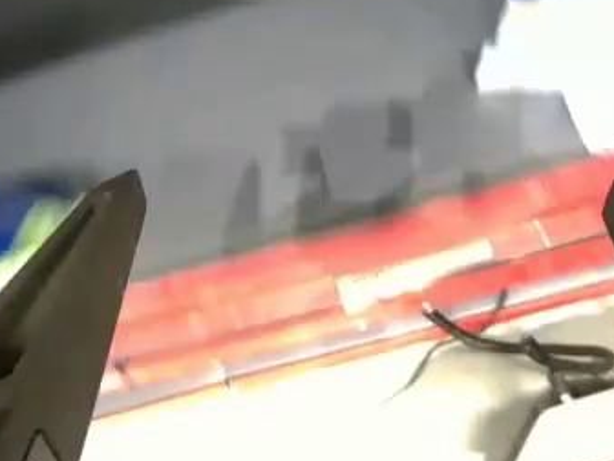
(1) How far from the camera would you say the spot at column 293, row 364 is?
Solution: 31.4 cm.
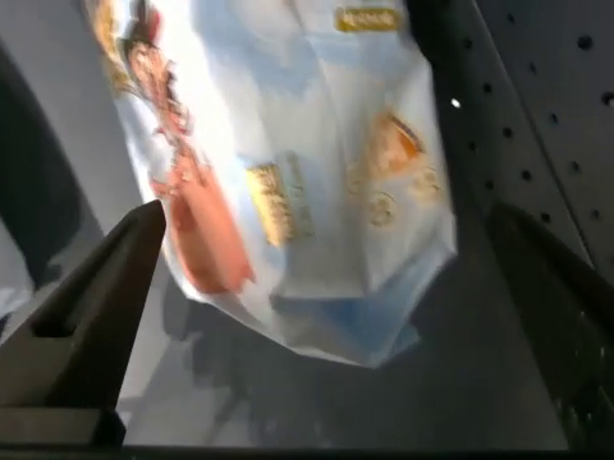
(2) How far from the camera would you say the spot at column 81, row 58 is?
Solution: 18.0 cm.
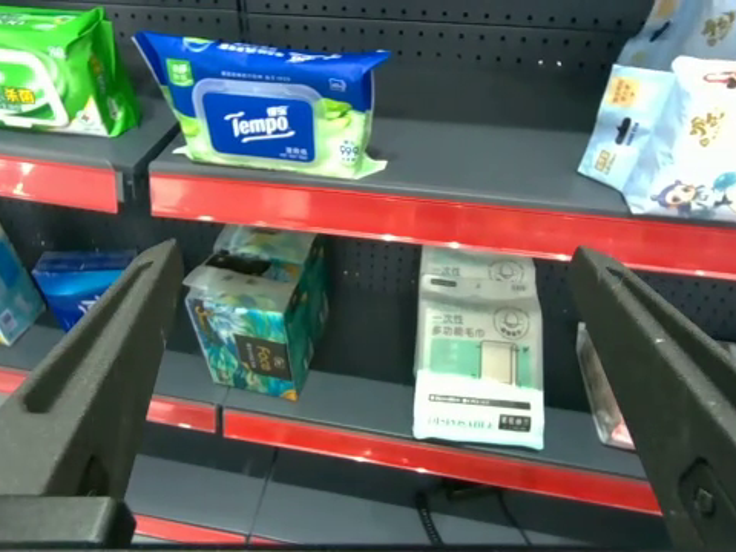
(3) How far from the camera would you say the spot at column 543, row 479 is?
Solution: 67.4 cm.
